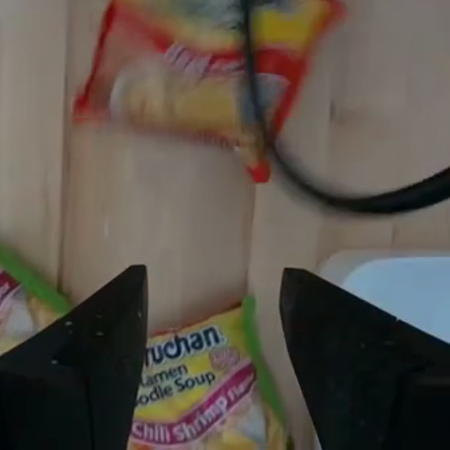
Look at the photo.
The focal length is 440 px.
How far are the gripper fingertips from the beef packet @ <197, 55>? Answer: 9.1in
